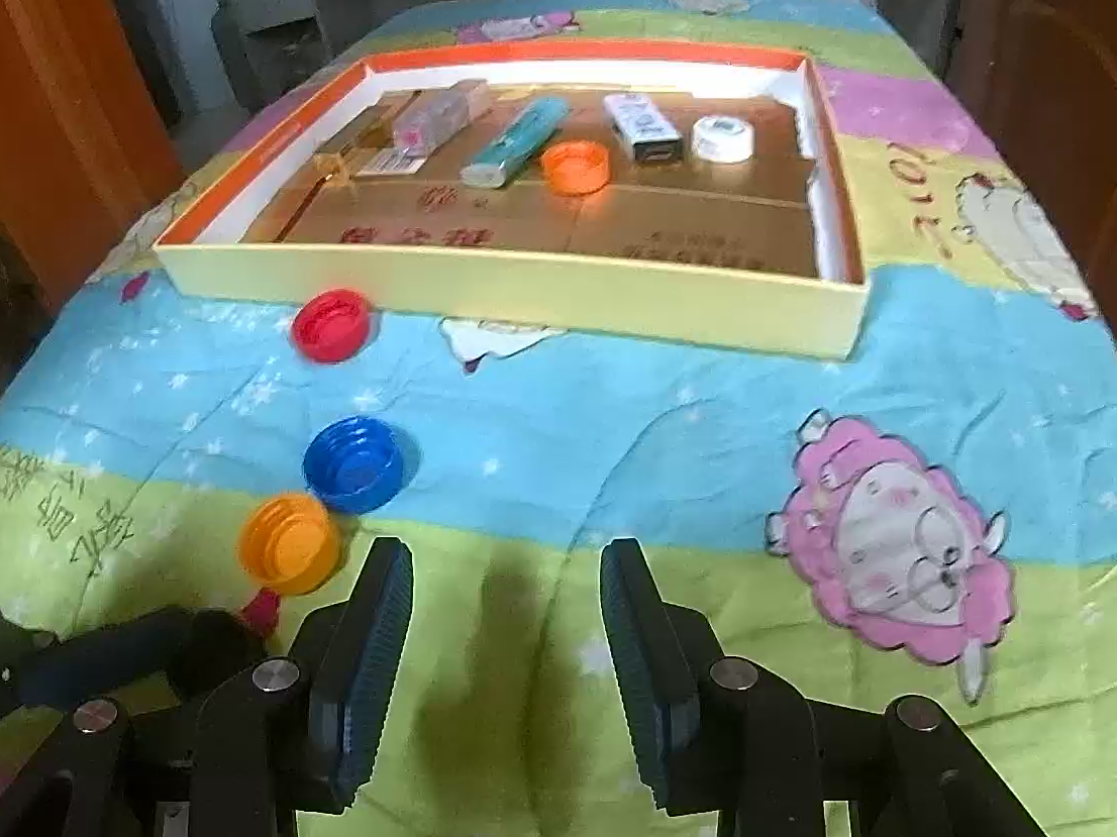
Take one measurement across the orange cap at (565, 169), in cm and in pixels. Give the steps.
True span ~ 3.2 cm
Endpoints: (540, 172), (611, 166)
Apparent span = sqrt((611 - 540)**2 + (172 - 166)**2) = 71 px
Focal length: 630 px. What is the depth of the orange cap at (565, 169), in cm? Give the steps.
Depth = focal length * true span / apparent span = 630 * 3.2 / 71 = 28.4 cm
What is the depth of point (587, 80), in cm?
35.8
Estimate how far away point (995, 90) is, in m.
0.669
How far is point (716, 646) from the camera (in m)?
0.088
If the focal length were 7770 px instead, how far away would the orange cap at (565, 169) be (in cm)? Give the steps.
Depth = focal length * true span / apparent span = 7770 * 3.2 / 71 = 350.2 cm
